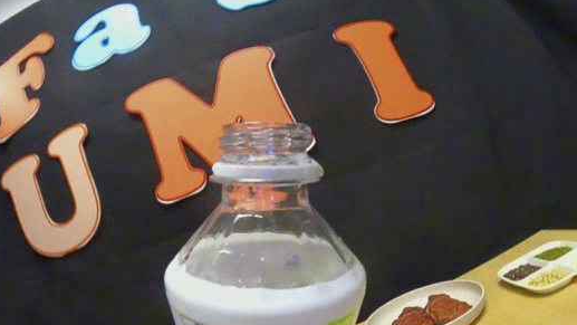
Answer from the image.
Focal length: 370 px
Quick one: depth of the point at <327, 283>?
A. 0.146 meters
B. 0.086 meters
B.
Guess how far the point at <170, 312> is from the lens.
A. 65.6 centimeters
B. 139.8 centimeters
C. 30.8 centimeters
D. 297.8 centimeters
A.
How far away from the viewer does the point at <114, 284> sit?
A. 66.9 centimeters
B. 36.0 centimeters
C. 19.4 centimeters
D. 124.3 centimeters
A.
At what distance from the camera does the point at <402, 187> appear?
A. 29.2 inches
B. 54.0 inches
A.
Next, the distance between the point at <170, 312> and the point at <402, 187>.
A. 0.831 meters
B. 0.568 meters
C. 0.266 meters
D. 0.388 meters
B.
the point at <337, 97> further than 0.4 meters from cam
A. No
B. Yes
B.
